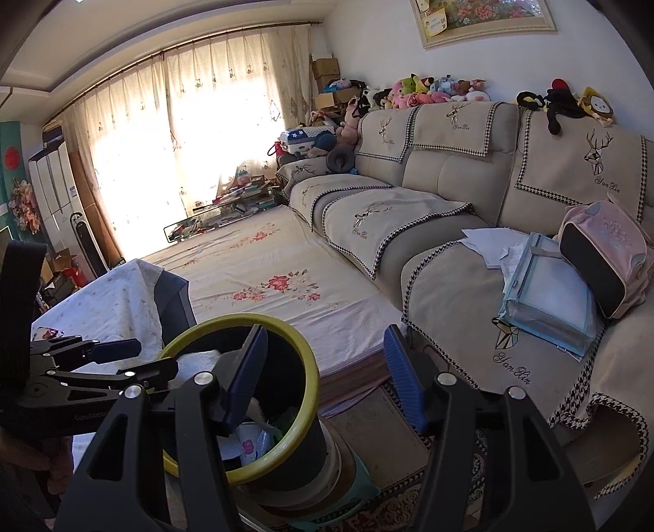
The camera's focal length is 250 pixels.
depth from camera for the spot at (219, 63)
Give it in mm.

Approx. 1842 mm.

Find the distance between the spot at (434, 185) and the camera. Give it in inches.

Approx. 47.7 in.

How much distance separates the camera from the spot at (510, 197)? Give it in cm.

Approx. 81.7 cm.

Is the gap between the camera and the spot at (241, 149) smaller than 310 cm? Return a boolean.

True

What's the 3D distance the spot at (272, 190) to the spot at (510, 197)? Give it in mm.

Approx. 2166 mm.

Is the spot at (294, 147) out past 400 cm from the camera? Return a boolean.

False

